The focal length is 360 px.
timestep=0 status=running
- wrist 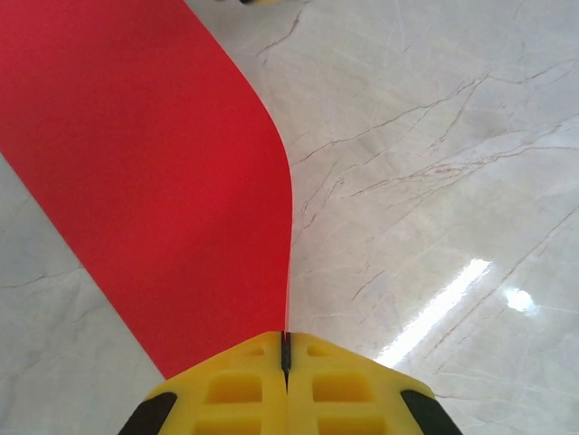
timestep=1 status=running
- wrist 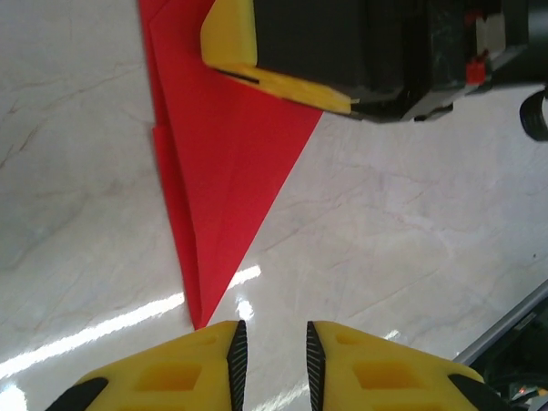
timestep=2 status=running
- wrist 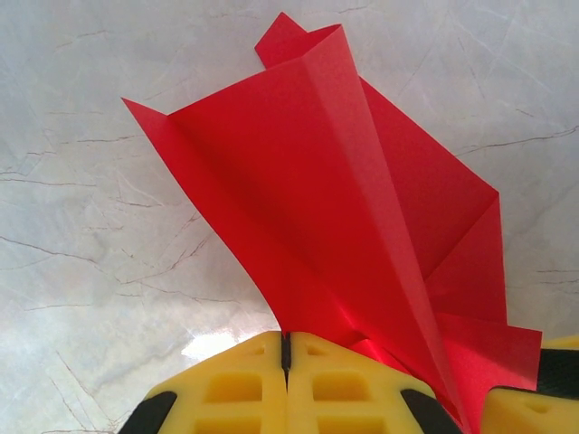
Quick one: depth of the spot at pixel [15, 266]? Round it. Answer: I'd say 5 in.
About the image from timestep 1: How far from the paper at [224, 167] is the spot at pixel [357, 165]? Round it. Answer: I get 4 in.
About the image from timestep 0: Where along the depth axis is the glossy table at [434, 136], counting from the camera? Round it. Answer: Somewhere near 6 in.
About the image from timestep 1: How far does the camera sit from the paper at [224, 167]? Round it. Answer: About 6 in.
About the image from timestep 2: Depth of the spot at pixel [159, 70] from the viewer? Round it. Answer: Roughly 5 in from the viewpoint.
